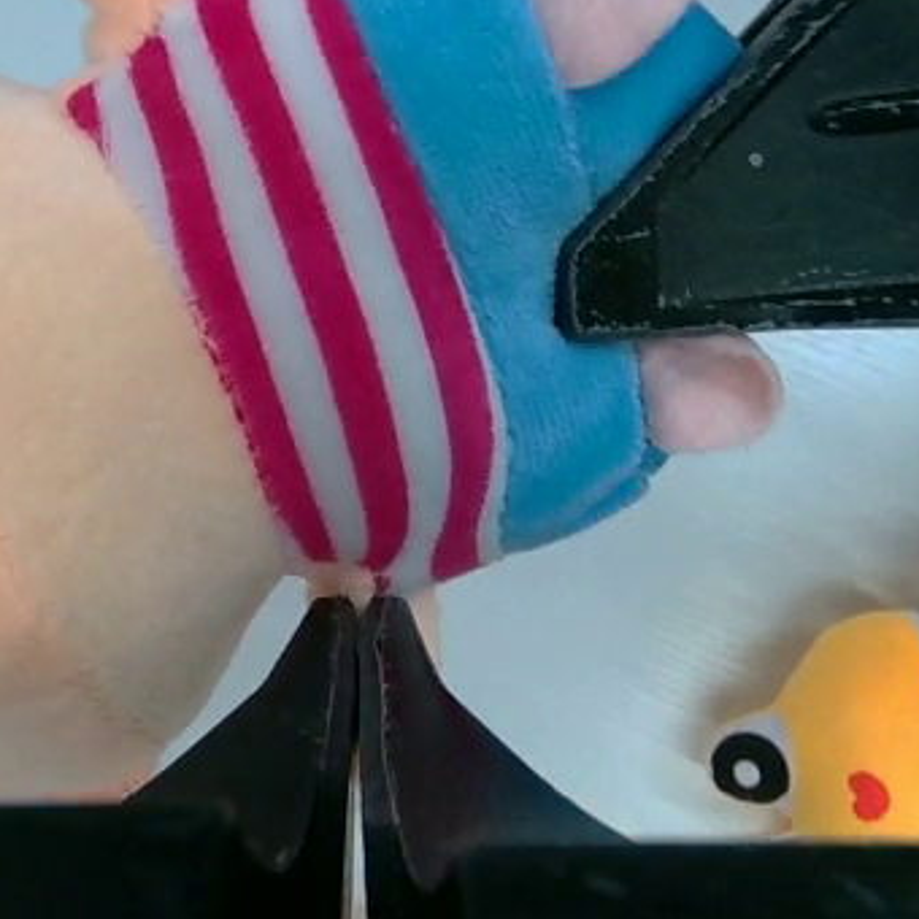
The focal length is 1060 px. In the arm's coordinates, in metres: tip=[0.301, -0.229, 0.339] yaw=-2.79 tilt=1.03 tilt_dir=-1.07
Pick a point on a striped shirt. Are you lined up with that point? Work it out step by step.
Striped shirt: pixel (314, 301)
Where the gripper would land, going straight down: (544, 636)
Error right in the picture ~ 0.003 m
Error up in the picture ~ 0.036 m
Picture right, in the arm's axes = (cos(yaw), sin(yaw)) = (cos(-2.79), sin(-2.79)) = (-0.939, -0.344)
Picture up, in the arm's axes = (-sin(yaw), cos(yaw)) = (0.344, -0.939)
Move = error right * picture right + error up * picture up = 0.003 * (-0.939, -0.344) + 0.036 * (0.344, -0.939) = (0.010, -0.035) m
New position = tip + move = (0.301, -0.229) + (0.010, -0.035) = (0.311, -0.264) m
Length of the move = sqrt(0.010**2 + (-0.035)**2) = 0.036 m
Lined up (within 0.02 m)? 0.036 >= 0.02, so no
